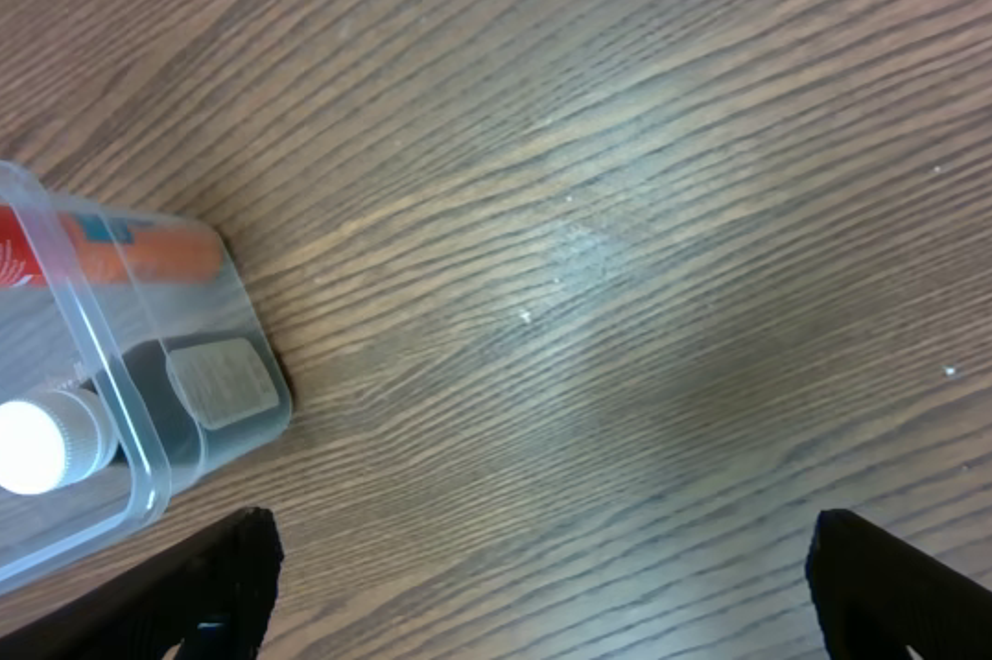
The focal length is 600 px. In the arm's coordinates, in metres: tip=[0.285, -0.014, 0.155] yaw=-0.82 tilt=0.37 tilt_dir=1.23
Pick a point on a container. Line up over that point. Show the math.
Container: pixel (47, 336)
Going straight down, the gripper lands at: (605, 367)
Error right in the image ≈ -0.295 m
Error up in the image ≈ 0.006 m
Image right, in the arm's axes = (cos(yaw), sin(yaw)) = (cos(-0.82), sin(-0.82)) = (0.682, -0.731)
Image up, in the arm's axes = (-sin(yaw), cos(yaw)) = (0.731, 0.682)
Move = error right × image right + error up × image up = -0.295 × (0.682, -0.731) + 0.006 × (0.731, 0.682) = (-0.197, 0.220) m
Target = tip + move = (0.285, -0.014) + (-0.197, 0.220) = (0.088, 0.206) m
Length of the move = √((-0.197)² + 0.220²) = 0.295 m
Lined up before the move (within 0.02 m)? 0.295 ≥ 0.02, so no
